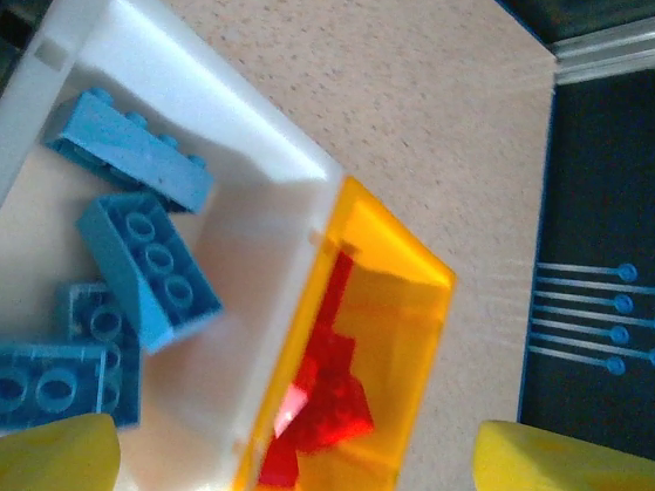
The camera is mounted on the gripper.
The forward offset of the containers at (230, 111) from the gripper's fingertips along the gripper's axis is 11.3 cm.
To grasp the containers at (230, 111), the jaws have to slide left.
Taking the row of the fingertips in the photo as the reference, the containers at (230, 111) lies above it.
